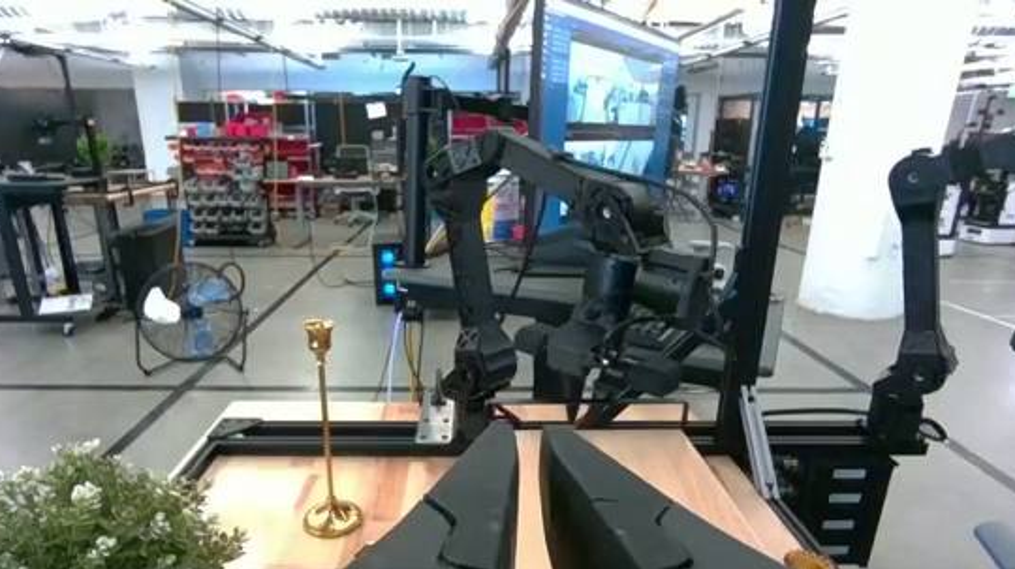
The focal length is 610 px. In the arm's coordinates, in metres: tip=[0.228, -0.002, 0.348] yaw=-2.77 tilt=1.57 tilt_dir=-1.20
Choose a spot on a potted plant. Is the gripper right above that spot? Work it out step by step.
Potted plant: at (68, 519)
Spot straight below the gripper: below the picture
Error right in the picture ≈ -0.242 m
Error up in the picture ≈ 0.190 m
Picture right, in the arm's axes = (cos(yaw), sin(yaw)) = (cos(-2.77), sin(-2.77)) = (-0.932, -0.363)
Picture up, in the arm's axes = (-sin(yaw), cos(yaw)) = (0.363, -0.932)
Move = error right × picture right + error up × picture up = -0.242 × (-0.932, -0.363) + 0.190 × (0.363, -0.932) = (0.295, -0.089) m
Target = tip + move = (0.228, -0.002) + (0.295, -0.089) = (0.523, -0.091) m
Length of the move = √(0.295² + (-0.089)²) = 0.308 m
Lined up (within 0.02 m)? 0.308 ≥ 0.02, so no
